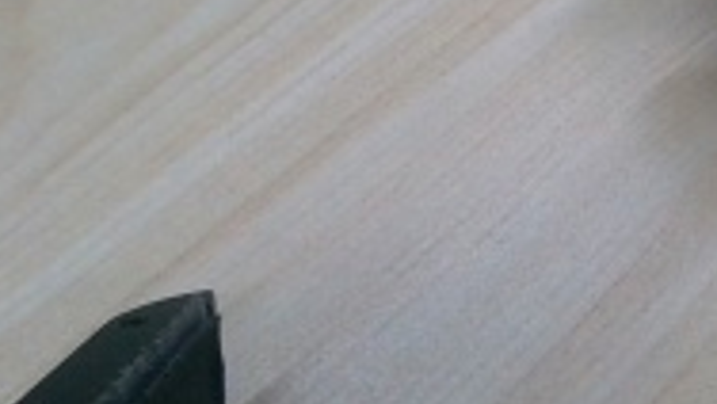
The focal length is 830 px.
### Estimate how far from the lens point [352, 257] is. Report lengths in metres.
Point [352, 257] sits about 0.122 metres away.

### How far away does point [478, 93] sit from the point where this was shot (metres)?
Somewhere near 0.137 metres.

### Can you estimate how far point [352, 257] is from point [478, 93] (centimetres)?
Estimated: 3.6 centimetres.

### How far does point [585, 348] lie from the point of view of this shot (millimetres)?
Depth: 110 millimetres.

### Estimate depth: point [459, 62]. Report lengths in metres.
Depth: 0.141 metres.

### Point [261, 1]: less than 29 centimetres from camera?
yes

